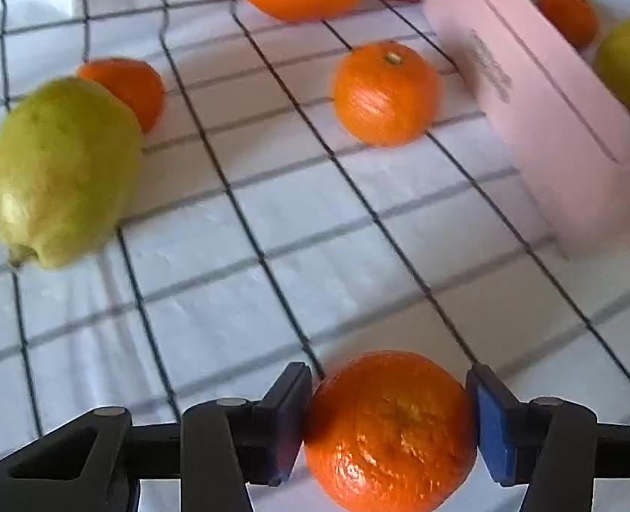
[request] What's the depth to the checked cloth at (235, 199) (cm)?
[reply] Its depth is about 22.1 centimeters.
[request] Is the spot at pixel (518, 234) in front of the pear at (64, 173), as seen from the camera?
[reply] no
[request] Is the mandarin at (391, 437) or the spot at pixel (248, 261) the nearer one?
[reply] The mandarin at (391, 437) sits closer.
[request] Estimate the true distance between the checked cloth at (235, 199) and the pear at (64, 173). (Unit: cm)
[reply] Roughly 7.3 centimeters in a straight line.
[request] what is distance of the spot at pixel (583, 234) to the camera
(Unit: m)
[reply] It's roughly 0.190 meters from the lens.
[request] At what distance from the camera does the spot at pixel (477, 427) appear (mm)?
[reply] 119 millimeters or so.
